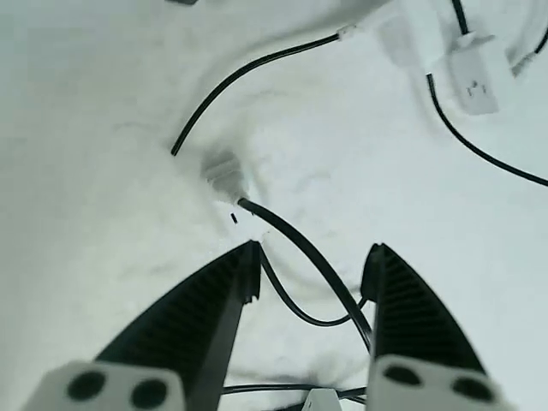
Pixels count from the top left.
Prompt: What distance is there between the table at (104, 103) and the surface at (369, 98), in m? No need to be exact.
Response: About 0.17 metres.

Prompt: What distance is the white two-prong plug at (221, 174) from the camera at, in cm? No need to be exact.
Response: About 25 centimetres.

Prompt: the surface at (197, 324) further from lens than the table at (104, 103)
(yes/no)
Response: No.

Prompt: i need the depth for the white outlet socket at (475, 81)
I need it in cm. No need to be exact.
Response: About 26 centimetres.

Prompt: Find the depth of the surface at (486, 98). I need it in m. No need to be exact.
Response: About 0.26 metres.

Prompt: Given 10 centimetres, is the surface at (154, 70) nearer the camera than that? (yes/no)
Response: No.

